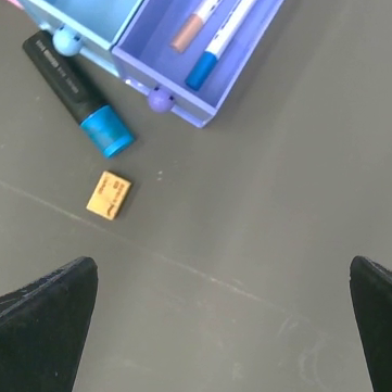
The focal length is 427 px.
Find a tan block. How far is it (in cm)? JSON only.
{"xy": [108, 195], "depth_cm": 32.7}
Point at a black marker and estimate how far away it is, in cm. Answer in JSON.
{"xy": [79, 97], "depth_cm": 31.8}
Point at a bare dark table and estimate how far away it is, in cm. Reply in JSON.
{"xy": [342, 217], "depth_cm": 36.7}
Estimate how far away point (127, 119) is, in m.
0.338
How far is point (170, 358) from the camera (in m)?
0.350
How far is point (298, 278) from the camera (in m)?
0.363
